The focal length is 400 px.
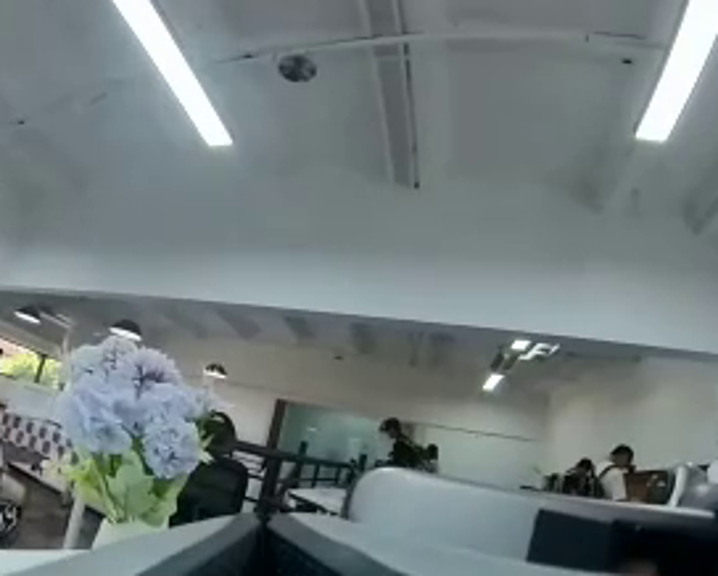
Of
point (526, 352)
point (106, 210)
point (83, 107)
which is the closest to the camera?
point (83, 107)

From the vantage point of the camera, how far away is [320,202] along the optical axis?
370.8 centimetres

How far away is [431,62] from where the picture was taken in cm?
256.3

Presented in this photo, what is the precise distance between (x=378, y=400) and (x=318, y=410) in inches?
33.92

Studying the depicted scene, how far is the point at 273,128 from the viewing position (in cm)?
338.6

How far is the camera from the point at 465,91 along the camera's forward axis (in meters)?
2.755

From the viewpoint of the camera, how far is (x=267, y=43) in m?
2.637

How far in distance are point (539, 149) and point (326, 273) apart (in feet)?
6.612

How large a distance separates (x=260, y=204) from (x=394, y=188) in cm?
129.5

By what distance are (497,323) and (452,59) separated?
190.4cm

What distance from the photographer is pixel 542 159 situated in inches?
126.62

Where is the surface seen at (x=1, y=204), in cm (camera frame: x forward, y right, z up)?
(403.4, -476.8, 128.4)

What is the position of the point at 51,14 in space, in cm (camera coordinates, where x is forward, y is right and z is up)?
(225.8, -228.5, 229.6)

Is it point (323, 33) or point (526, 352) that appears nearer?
point (323, 33)

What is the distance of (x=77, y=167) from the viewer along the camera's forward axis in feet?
13.133

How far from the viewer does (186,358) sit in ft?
17.994

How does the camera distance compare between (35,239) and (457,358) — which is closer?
(35,239)

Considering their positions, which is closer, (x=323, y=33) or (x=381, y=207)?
(x=323, y=33)

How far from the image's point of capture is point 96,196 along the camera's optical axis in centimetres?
428.9

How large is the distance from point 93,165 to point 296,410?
164.65 inches

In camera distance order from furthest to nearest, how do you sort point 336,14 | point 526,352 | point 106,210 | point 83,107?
point 526,352, point 106,210, point 83,107, point 336,14

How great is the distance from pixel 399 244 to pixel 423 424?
3.313 metres

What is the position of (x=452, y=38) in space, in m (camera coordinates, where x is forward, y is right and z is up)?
(1.892, 0.509, 1.245)
